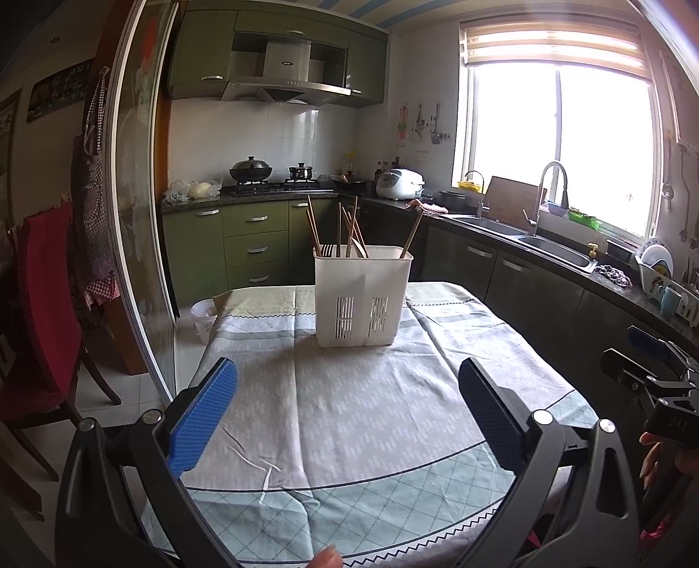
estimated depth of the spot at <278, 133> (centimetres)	197.3
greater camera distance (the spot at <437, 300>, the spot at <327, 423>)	spot at <437, 300>
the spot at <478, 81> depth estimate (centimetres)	135.4
